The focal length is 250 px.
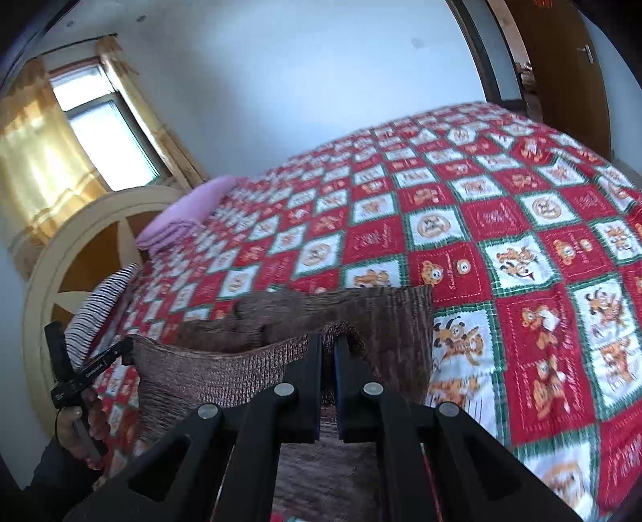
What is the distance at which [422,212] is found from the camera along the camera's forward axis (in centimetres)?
36.7

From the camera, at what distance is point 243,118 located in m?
1.77

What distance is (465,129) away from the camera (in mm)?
549

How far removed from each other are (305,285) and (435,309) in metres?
0.20

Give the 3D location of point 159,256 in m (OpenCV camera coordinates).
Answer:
(-0.835, -0.038, 1.087)

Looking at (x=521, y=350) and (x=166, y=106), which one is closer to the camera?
(x=521, y=350)

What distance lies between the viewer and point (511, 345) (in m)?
0.17

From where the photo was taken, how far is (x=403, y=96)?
155.3 cm

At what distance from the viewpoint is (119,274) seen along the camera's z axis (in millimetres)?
760

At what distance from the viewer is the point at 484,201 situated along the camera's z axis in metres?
0.32

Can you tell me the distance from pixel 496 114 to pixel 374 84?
51.07 inches

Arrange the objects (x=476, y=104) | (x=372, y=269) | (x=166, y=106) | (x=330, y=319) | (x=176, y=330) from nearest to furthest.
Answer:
(x=330, y=319) → (x=372, y=269) → (x=176, y=330) → (x=476, y=104) → (x=166, y=106)

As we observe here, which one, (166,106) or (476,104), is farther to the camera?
(166,106)

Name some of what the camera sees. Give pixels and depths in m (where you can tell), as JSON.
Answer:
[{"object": "quilt", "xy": [502, 225], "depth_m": 0.273}, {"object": "rounded headboard", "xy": [52, 265]}, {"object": "brown garment", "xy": [225, 373]}]

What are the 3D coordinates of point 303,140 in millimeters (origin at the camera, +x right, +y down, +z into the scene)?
(-143, -997, 1875)

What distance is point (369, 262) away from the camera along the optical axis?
0.34 meters

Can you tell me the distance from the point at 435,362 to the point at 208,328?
37.0cm

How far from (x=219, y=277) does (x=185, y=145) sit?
1736 mm
